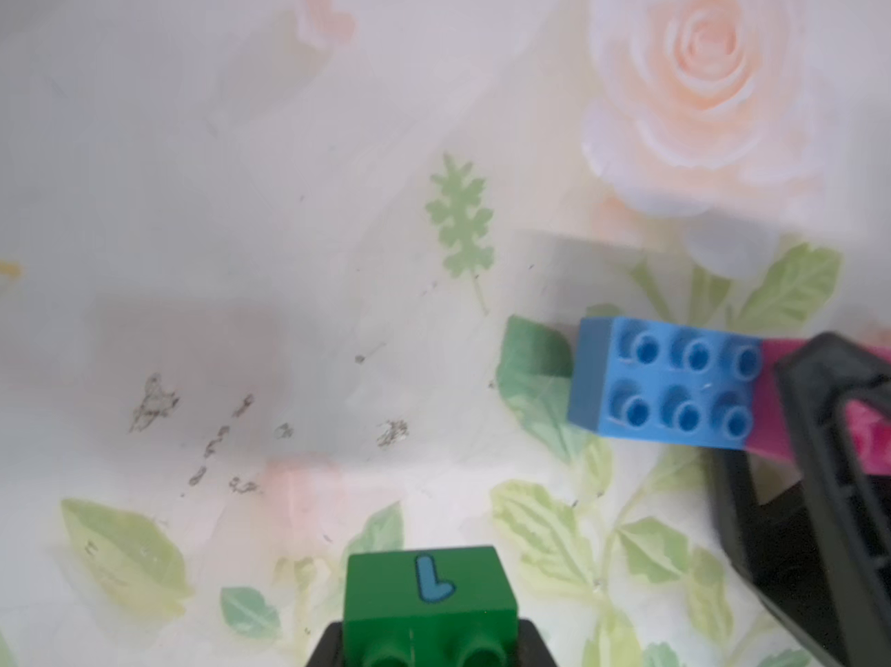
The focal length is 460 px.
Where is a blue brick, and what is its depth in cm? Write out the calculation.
Pixel: (662, 379)
Opposite edges: (574, 370), (751, 396)
Apparent size = sqrt((751 - 574)**2 + (396 - 370)**2) = 179 px
Real size ~ 5.3 cm
Depth = focal length * real size / apparent size = 460 * 5.3 / 179 = 13.6 cm
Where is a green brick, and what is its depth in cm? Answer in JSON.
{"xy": [428, 652], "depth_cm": 7.8}
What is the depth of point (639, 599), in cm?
18.7
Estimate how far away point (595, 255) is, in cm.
16.7
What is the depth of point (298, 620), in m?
0.153
